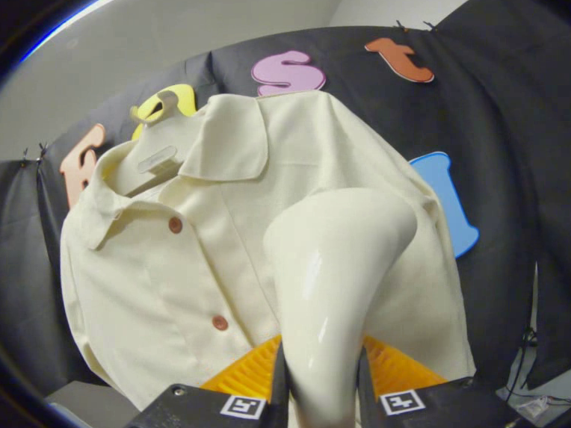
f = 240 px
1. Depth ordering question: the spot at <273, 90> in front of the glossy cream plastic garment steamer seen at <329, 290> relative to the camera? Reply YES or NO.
NO.
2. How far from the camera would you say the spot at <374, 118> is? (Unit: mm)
The spot at <374, 118> appears at a camera distance of 580 millimetres.
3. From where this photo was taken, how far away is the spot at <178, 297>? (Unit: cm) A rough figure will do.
The spot at <178, 297> appears at a camera distance of 18 centimetres.
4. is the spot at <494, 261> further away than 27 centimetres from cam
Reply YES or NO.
YES.
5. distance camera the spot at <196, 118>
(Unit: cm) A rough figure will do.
From the viewpoint of this photo, the spot at <196, 118> is 25 centimetres away.
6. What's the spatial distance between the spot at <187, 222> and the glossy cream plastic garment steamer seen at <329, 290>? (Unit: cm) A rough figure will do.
Straight-line distance, the spot at <187, 222> to the glossy cream plastic garment steamer seen at <329, 290>: 14 centimetres.
